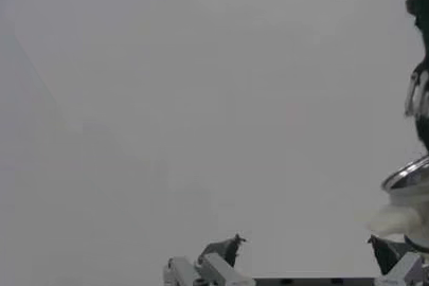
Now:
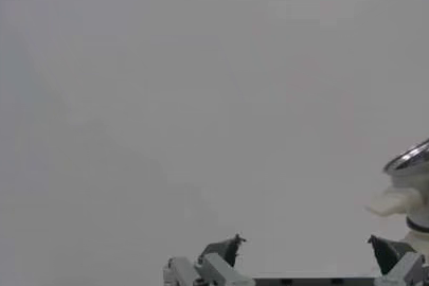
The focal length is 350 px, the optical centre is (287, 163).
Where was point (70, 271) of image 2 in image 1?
[61, 283]
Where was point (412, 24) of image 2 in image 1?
[410, 37]
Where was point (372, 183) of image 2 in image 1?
[368, 195]
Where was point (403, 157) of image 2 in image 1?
[400, 173]
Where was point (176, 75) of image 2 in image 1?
[173, 85]
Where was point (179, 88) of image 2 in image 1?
[176, 98]
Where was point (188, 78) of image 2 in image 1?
[184, 88]
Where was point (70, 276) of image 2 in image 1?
out of view
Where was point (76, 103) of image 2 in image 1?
[71, 112]
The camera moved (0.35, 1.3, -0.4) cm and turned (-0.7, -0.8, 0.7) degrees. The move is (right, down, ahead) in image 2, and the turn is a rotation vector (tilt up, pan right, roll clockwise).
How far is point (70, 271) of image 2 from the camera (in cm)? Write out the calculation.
In image 1: (61, 283)
Lens distortion: small
Without the rotation = (61, 283) rotated by (0.7, 0.8, -0.7) degrees = (70, 280)
Shift in y = 280 - 271 = 9 px, too small to triangulate
Depth by eye ≈ 58.0 cm
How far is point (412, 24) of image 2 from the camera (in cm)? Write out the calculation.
In image 1: (410, 37)
Lens distortion: small
Without the rotation = (410, 37) rotated by (0.7, 0.8, -0.7) degrees = (414, 30)
Shift in y = 30 - 24 = 6 px, too small to triangulate
Depth by eye ≈ 74.4 cm
